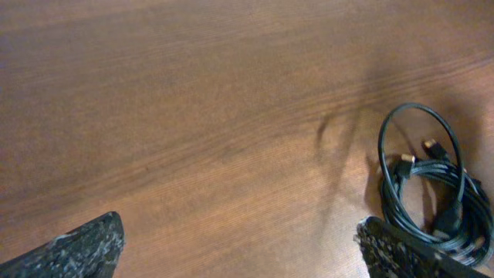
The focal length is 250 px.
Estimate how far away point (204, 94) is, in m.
0.339
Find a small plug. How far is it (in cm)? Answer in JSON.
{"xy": [407, 162], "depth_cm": 29.7}
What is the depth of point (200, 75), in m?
0.350
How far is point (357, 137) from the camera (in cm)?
33.9
